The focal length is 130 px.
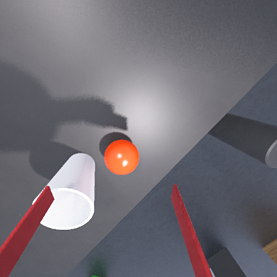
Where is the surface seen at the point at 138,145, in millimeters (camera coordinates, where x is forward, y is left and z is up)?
(243, 2, -13)

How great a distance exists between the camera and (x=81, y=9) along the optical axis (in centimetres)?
15.6

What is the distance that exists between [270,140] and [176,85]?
0.796 ft

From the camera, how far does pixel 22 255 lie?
30.3cm

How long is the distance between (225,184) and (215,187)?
4.11 inches

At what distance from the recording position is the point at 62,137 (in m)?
0.211

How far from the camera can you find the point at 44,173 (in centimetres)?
23.0

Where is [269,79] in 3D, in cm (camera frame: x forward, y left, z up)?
(95.5, -90.6, 40.9)

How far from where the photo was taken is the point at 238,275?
1573 millimetres

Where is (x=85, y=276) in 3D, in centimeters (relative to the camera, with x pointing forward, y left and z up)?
(152.1, 64.1, -165.0)

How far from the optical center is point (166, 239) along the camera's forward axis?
1.508 metres

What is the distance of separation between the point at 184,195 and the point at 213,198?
346 mm

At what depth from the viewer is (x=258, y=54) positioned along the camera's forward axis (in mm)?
220

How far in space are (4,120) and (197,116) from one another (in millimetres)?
312

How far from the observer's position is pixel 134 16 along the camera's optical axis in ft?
0.555

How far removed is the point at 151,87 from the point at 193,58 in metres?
0.076

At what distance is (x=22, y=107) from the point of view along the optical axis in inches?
7.20
